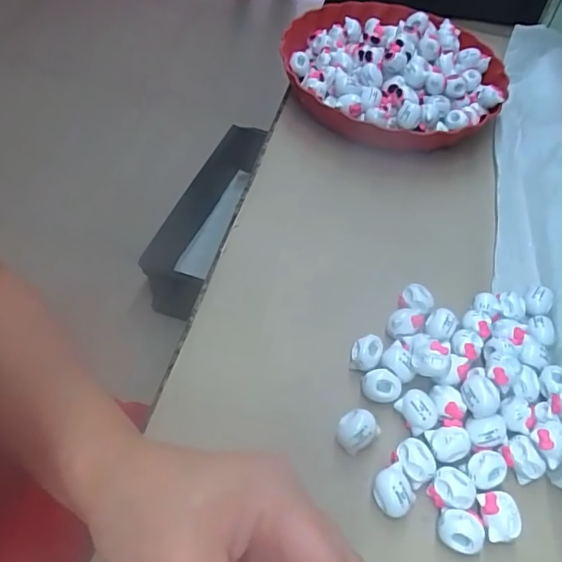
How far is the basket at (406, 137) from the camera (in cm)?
57.1
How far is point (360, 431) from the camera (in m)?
0.320
